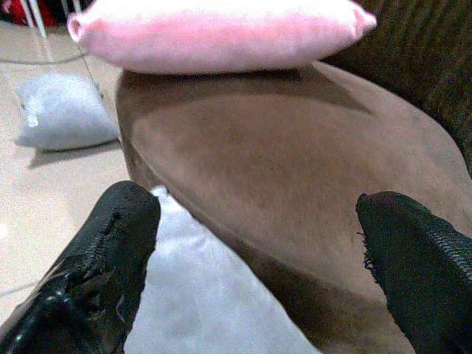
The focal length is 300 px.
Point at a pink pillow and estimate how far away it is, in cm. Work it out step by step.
Pixel: (143, 36)
Endpoints: (72, 37), (361, 37)
Size in the image = 361 - 72 = 289 px
True size ~ 37.8 cm
Depth = focal length * true size / size in the image = 300 * 37.8 / 289 = 39.2 cm
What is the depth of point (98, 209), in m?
0.080
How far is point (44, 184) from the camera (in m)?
0.845
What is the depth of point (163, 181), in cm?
38.2
